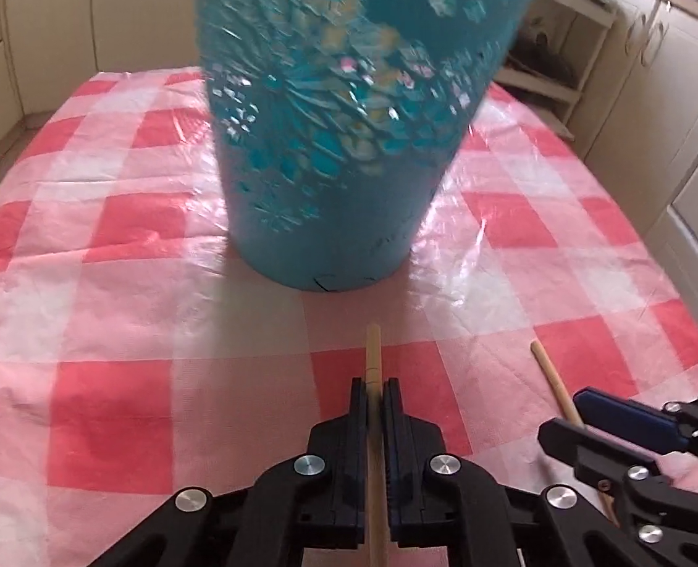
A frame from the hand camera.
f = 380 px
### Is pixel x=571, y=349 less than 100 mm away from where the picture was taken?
no

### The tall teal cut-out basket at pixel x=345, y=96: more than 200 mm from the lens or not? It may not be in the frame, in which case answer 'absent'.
no

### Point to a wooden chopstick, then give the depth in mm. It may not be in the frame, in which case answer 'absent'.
x=374, y=356, 150 mm

